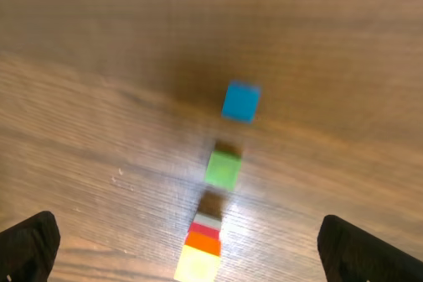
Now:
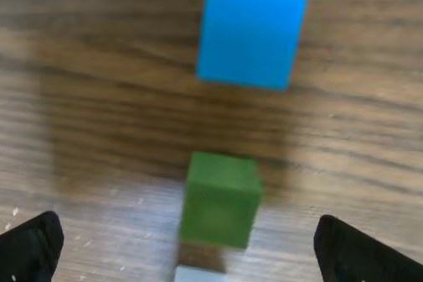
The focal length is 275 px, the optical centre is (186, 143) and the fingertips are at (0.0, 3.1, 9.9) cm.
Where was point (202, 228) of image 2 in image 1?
[215, 175]
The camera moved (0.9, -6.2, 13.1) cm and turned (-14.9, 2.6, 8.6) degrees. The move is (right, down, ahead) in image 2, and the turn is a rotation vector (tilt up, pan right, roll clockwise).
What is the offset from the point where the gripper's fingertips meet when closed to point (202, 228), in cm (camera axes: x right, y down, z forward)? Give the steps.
In image 1: (215, 175)
Lens distortion: small
Corrected for the turn = (215, 175) rotated by (14.9, -2.6, -8.6) degrees = (202, 100)
Disparity in y = 100 − 228 = -128 px
Pixels from centre = 100 − 143 = -43 px
Depth = (focal length × move down − pixels from centre × move ahead) / disparity = (275 × (-6.2) − (-43) × 13.1) / (-128) = (-1705 − (-563.3)) / (-128) = -1141.7 / (-128) = 8.9 cm
Right of the camera = (x − centre x) × depth / focal length = (202 − 186) × 8.9 / 275 = 0.5 cm
Down from the camera = (y − centre y) × depth / focal length = (228 − 143) × 8.9 / 275 = 2.8 cm
Offset = (right, down, depth) − fingertips = (0.5, 2.8, 8.9) − (0.0, 3.1, 9.9) = (0.5, -0.3, -1.0) cm
If I closed now, would that point be between the fingertips? yes
